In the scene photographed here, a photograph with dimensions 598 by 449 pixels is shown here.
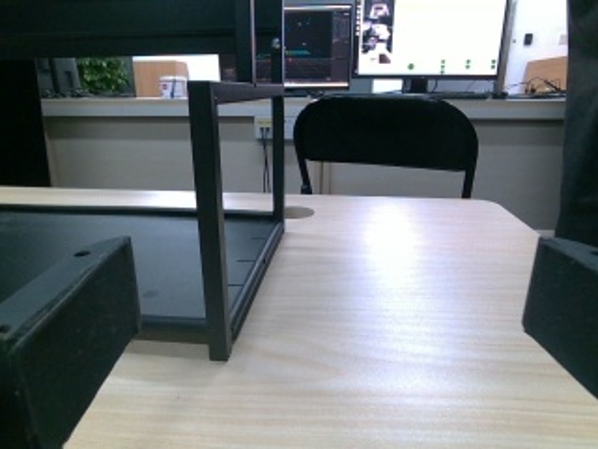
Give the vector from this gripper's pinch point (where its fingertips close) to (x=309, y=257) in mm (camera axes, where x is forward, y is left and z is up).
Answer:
(263, -2, -21)

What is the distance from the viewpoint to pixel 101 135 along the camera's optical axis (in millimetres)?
1713

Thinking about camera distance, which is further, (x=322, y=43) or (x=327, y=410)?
(x=322, y=43)

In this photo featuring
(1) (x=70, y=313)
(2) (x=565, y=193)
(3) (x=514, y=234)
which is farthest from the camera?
(2) (x=565, y=193)

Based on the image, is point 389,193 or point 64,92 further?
point 64,92

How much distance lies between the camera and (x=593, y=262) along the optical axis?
8.4 cm

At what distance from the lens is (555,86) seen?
5.598 feet

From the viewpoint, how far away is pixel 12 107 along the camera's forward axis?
51.01 inches

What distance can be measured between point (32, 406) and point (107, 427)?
0.488ft

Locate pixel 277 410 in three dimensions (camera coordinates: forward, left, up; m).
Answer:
(0.192, 0.010, -0.088)

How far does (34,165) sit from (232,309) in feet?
4.68

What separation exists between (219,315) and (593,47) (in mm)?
1388

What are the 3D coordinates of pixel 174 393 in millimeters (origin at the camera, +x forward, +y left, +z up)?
(201, 62, -85)

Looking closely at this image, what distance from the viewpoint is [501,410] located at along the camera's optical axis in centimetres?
19.3

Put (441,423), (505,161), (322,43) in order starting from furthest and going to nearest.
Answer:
(322,43) > (505,161) > (441,423)

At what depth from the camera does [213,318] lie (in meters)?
0.22

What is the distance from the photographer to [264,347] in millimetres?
240

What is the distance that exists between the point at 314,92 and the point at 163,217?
5.184ft

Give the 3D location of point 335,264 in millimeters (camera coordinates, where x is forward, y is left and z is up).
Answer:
(360, -32, -35)

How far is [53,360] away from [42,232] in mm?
396

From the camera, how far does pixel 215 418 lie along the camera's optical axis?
186 millimetres

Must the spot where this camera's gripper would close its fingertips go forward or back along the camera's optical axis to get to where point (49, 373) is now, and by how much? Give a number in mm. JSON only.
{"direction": "back", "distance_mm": 53}

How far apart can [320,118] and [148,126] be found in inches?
37.97

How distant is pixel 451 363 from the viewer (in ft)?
0.74

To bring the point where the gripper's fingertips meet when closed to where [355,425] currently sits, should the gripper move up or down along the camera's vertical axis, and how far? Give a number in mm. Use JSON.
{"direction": "down", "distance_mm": 82}

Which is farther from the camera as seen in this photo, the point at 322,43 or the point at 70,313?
the point at 322,43

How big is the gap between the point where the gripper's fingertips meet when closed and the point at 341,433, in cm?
10.8
